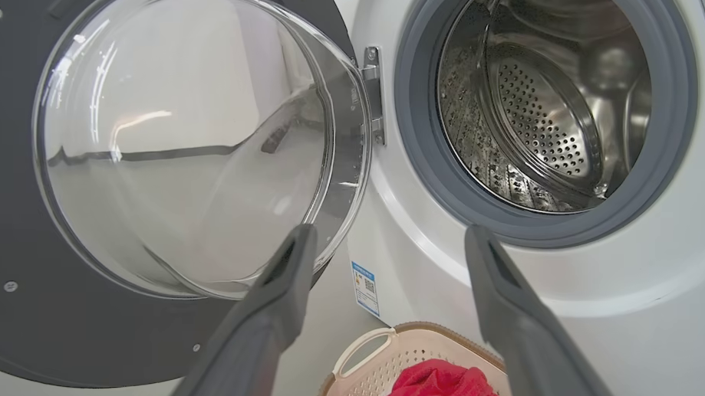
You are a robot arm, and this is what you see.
Report the depth value at the point at column 369, row 365. I need it in centimetres. Digits only.
=> 54.6
Which is closer to where the photo was taken from, the point at column 629, row 368 or the point at column 703, row 348?
=> point at column 703, row 348
Compare the depth of the point at column 665, row 226 and the point at column 573, row 144. Which is farther?
=> point at column 573, row 144
Camera-to-point at column 520, row 144 range, in centimetres? Digits only.
=> 74.9
How far is the point at column 540, row 256 from where the picture was taken, in centimetres? Digits only.
=> 44.6
Straight-line distance, the point at column 520, row 144 to the point at column 540, row 256, in centimetres? Digits only.
=> 37.2
